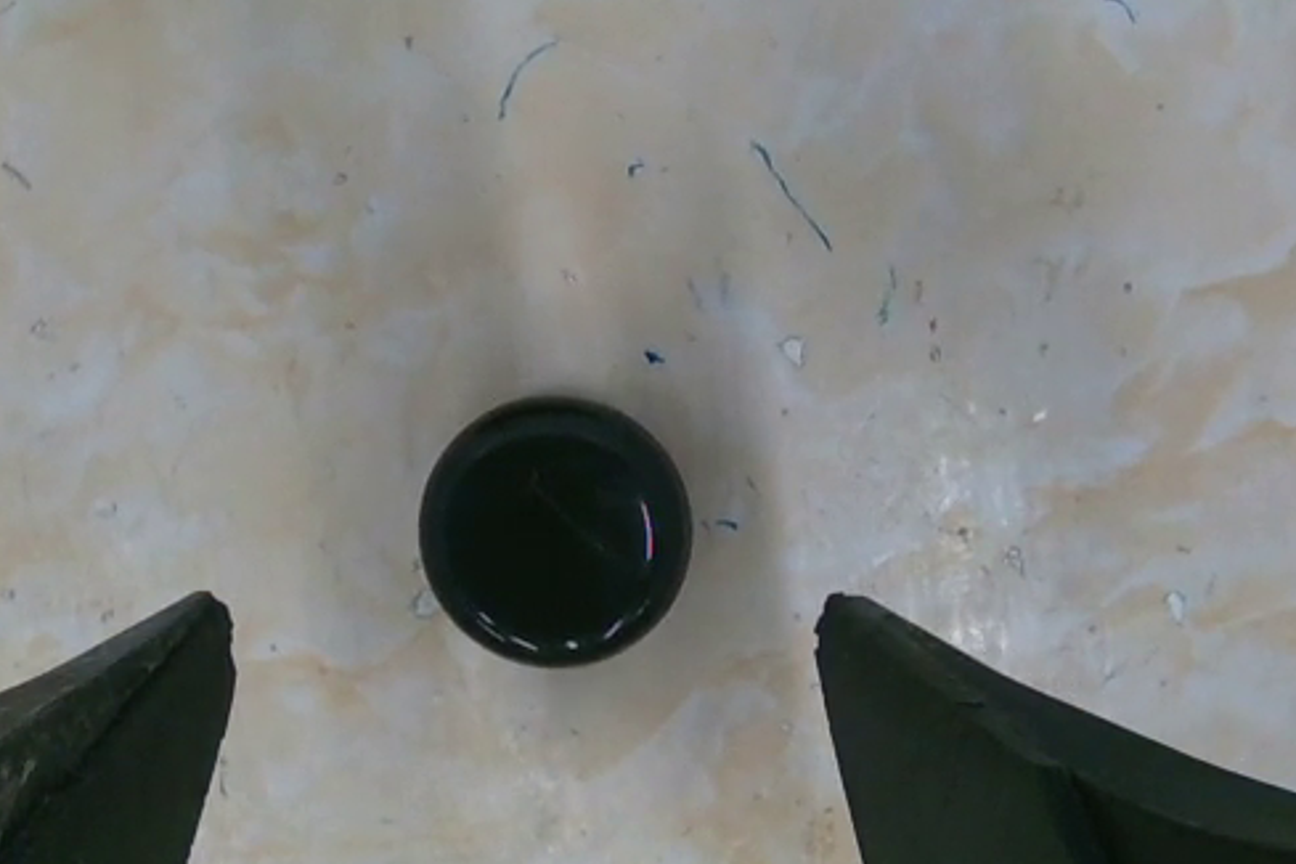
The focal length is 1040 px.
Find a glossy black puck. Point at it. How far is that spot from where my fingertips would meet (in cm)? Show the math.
Where the fingertips would meet: pixel (532, 613), depth ≈ 14.9 cm
Glossy black puck: pixel (555, 536), depth ≈ 18.1 cm
Ahead = object depth - fingertip depth = 18.1 - 14.9 = 3.2 cm
Right of the fingertips ≈ 0.3 cm
Down from the fingertips ≈ -0.9 cm
Distance = √(ahead² + right² + down²) = √(3.2² + 0.3² + (-0.9)²) = 3.3 cm
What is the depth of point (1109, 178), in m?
0.18
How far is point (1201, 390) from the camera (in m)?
0.19
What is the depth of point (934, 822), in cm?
10.5
